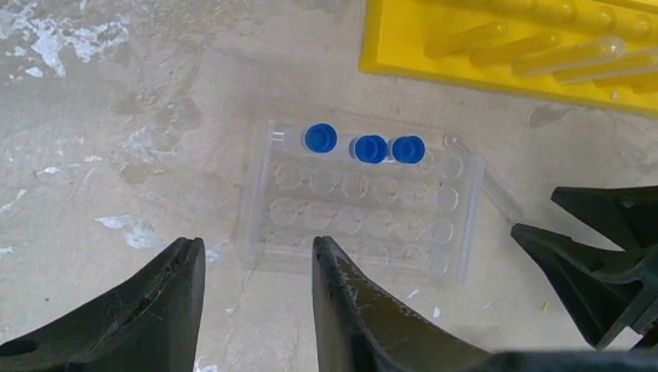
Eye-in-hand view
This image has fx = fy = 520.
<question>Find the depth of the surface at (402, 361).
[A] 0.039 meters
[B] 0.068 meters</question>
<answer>B</answer>
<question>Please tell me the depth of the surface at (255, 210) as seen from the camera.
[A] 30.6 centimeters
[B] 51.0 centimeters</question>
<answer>A</answer>
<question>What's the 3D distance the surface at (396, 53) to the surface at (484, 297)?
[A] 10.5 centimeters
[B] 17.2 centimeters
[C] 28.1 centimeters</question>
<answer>B</answer>
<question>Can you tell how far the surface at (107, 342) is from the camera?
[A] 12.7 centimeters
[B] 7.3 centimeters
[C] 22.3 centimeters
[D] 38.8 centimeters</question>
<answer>B</answer>
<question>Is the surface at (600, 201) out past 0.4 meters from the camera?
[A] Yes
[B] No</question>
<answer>B</answer>
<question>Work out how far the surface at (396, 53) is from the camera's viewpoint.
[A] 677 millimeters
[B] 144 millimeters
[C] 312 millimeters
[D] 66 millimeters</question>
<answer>C</answer>
